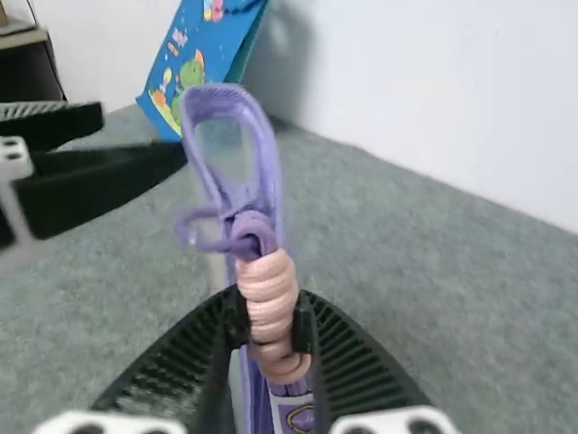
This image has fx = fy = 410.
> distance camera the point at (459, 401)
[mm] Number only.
298
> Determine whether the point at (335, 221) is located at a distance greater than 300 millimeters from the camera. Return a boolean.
true
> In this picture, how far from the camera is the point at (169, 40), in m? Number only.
0.62
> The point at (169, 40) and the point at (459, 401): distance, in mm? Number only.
600
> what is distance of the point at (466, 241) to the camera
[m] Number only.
0.44
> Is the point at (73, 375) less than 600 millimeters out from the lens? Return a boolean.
true
